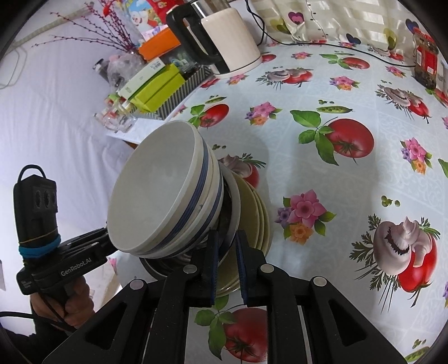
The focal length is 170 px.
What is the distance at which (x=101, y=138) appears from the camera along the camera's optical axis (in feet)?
2.679

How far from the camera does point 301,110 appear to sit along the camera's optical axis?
21.7cm

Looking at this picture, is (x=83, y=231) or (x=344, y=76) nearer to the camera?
(x=344, y=76)

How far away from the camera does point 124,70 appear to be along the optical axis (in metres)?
0.544

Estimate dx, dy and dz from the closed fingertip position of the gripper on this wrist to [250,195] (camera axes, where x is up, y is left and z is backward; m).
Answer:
(0.031, -0.025, -0.032)

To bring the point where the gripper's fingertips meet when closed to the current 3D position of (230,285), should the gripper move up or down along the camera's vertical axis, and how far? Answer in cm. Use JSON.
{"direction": "down", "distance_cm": 4.9}

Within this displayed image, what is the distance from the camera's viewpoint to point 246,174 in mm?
214

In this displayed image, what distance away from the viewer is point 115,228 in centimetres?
13.2

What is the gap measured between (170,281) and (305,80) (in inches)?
13.59

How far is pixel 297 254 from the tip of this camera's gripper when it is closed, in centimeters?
7.5

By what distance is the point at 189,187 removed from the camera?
9.5 cm

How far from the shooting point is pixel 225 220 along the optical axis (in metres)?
0.133

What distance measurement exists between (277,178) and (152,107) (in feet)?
1.379

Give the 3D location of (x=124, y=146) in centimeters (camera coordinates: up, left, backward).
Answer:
(28.5, 63.9, -95.4)

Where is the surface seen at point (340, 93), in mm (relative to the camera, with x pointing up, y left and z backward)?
(155, -186, -196)

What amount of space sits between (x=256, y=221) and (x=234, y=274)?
5.0 centimetres

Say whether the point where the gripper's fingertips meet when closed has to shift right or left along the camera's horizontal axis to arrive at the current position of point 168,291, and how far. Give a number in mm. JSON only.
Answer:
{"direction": "left", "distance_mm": 24}

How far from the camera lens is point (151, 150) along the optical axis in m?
0.149

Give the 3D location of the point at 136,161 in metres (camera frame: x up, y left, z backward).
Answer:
(0.029, 0.086, -0.155)

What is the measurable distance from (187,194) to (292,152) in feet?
0.502

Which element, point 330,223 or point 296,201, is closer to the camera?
point 330,223

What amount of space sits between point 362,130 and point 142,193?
271 millimetres

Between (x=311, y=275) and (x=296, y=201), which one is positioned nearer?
(x=311, y=275)

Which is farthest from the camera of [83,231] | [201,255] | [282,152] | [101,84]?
[83,231]

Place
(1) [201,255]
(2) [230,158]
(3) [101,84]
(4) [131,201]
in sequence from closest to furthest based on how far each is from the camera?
(1) [201,255]
(4) [131,201]
(2) [230,158]
(3) [101,84]

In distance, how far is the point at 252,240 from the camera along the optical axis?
14.2 centimetres
